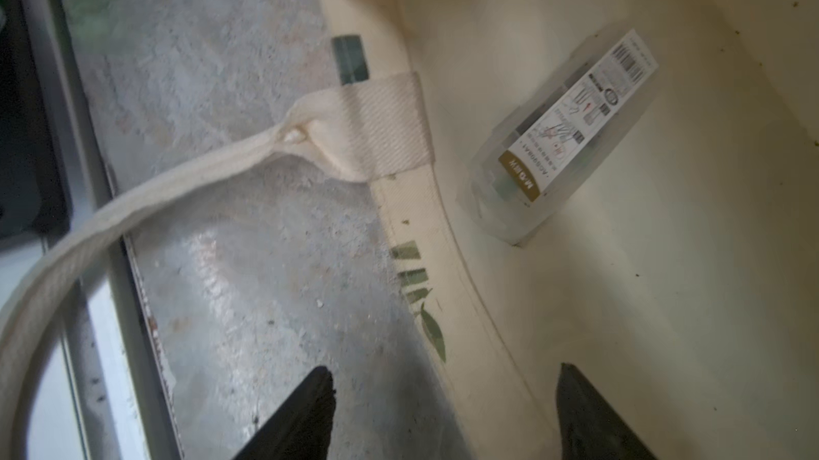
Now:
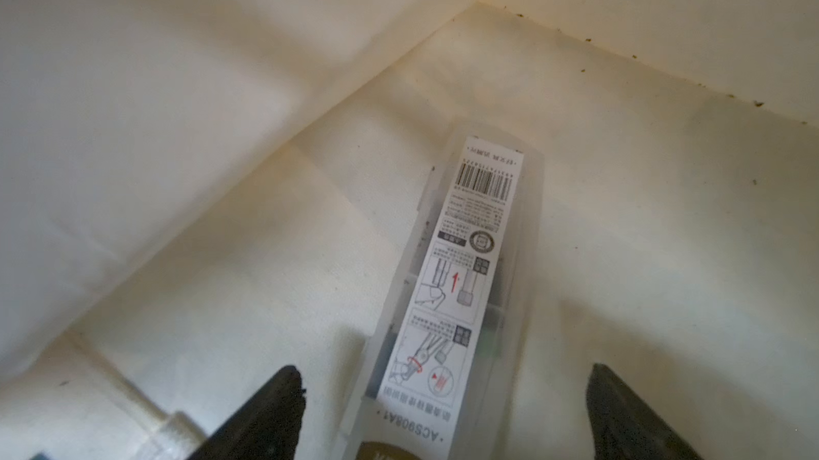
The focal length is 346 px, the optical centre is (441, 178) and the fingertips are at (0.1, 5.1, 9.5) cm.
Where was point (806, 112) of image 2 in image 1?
out of view
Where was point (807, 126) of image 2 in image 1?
out of view
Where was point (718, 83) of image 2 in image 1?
[801, 116]
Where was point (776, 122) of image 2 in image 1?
[818, 161]
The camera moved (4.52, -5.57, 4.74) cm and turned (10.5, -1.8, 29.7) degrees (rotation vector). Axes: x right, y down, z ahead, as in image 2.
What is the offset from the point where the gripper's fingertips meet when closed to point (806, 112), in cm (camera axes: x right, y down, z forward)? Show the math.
Same point in image 1: out of view, so can't triangulate
Depth: about 16.0 cm
Right of the camera: about 17.0 cm
Down from the camera: about -2.9 cm
From the fingertips = (right, down, depth) - fingertips = (17.0, -2.9, 16.0) - (0.1, 5.1, 9.5) = (16.9, -8.0, 6.5) cm
Would the fingertips close on that exact spot? no
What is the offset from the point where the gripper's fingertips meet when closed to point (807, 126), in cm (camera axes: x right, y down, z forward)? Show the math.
Same point in image 1: out of view, so can't triangulate
Depth: about 16.2 cm
Right of the camera = (x - centre x) * depth / focal length = (807 - 441) * 16.2 / 346 = 17.1 cm
Down from the camera = (y - centre y) * depth / focal length = (126 - 178) * 16.2 / 346 = -2.4 cm
From the fingertips = (right, down, depth) - fingertips = (17.1, -2.4, 16.2) - (0.1, 5.1, 9.5) = (17.0, -7.5, 6.7) cm
Would the fingertips close on that exact spot? no
